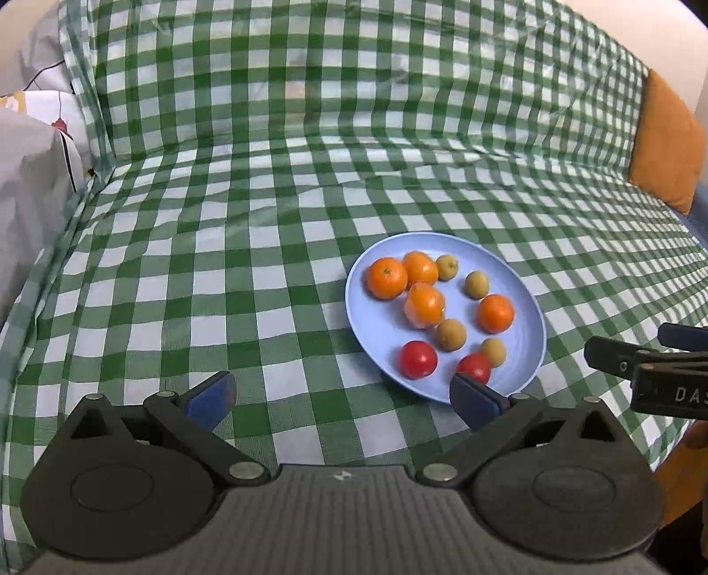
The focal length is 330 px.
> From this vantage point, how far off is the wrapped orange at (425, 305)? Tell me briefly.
Around 27.0cm.
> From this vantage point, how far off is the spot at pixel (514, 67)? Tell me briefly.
Around 49.3cm.
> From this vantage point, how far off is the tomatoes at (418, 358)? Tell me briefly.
Around 24.8cm.
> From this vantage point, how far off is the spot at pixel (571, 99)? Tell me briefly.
Around 54.6cm.
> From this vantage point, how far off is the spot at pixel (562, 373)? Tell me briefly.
Around 27.2cm.
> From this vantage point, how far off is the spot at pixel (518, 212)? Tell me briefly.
Around 44.5cm.
